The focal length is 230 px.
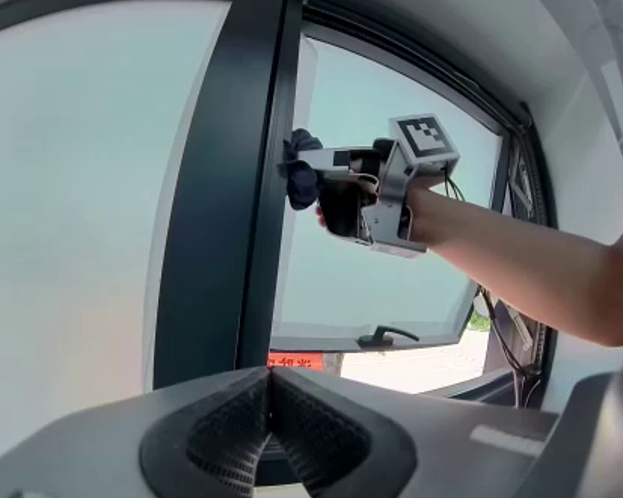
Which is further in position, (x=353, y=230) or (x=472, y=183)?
(x=472, y=183)

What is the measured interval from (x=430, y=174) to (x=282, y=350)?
503mm

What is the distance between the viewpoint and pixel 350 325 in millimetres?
625

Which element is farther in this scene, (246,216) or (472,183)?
(472,183)

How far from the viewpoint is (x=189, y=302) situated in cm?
17.9

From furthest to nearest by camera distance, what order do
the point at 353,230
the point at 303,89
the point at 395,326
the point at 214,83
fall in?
the point at 395,326, the point at 303,89, the point at 353,230, the point at 214,83

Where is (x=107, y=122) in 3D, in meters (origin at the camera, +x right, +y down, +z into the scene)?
(-0.354, -0.236, 0.282)

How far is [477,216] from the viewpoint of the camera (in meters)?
0.23

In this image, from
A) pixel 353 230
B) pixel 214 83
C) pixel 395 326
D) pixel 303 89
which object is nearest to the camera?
pixel 214 83

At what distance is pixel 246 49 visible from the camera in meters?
0.23

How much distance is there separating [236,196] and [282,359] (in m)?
0.49

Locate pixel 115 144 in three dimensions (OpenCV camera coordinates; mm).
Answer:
(-333, -191, 291)

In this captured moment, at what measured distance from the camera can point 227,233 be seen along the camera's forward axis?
0.651 ft

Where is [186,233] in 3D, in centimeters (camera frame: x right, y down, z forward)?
(-11.1, -1.5, 18.3)

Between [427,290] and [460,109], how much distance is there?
58.3cm

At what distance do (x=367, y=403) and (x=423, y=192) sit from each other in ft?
0.77

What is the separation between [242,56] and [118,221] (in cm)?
31.6

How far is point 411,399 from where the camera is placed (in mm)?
72

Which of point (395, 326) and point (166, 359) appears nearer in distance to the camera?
point (166, 359)

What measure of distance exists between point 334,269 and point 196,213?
0.42 m

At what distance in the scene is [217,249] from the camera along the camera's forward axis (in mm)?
194

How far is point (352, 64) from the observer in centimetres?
48.3

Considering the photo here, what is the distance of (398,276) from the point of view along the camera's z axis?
2.116 ft
